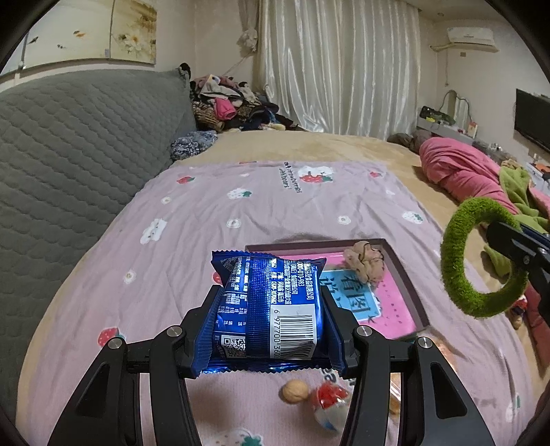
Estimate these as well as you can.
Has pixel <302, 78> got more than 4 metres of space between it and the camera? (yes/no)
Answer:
No.
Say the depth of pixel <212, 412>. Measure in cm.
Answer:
~19.6 centimetres.
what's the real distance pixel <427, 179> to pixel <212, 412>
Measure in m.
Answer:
~1.129 metres.
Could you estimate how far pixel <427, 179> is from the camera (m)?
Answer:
~0.791 metres.
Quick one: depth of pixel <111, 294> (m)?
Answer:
~0.324 metres.
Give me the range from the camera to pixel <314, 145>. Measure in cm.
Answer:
~111.5 centimetres.
